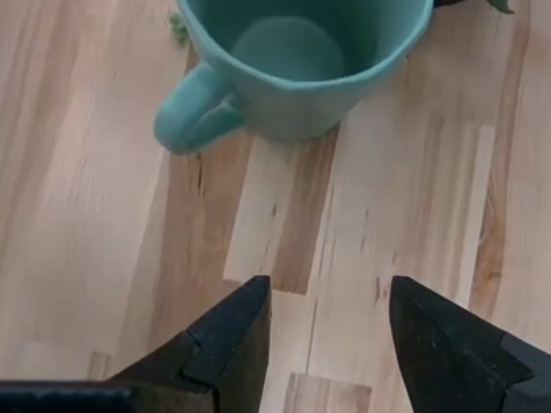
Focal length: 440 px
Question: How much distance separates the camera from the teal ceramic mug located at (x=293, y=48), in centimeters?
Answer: 23.9

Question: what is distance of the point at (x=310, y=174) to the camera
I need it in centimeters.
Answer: 23.5

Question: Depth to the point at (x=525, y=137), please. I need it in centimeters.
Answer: 24.2

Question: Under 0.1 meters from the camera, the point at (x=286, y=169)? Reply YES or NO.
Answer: NO

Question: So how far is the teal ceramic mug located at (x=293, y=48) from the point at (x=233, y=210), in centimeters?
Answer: 9.3

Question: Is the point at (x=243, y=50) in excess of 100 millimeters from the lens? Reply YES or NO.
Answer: YES

